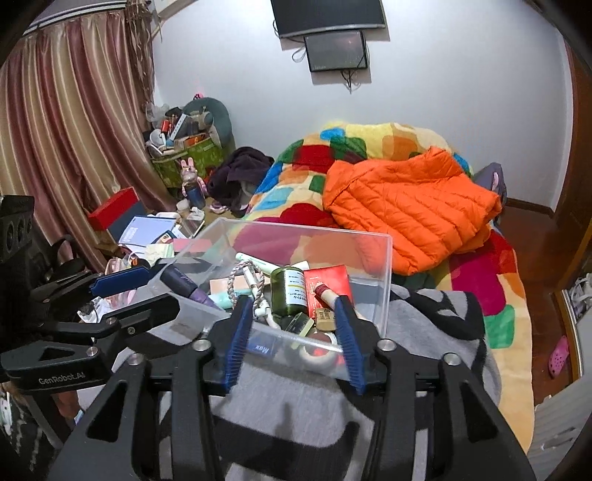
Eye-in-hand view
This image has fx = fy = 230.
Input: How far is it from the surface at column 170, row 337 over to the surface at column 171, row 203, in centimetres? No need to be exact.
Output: 189 centimetres
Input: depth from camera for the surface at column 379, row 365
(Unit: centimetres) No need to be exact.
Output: 7 centimetres
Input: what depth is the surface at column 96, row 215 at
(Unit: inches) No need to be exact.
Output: 31 inches
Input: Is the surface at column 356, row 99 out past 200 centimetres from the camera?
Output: Nope
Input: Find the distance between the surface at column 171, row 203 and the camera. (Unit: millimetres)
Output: 1834 millimetres
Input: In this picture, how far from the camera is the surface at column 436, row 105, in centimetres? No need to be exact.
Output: 113 centimetres
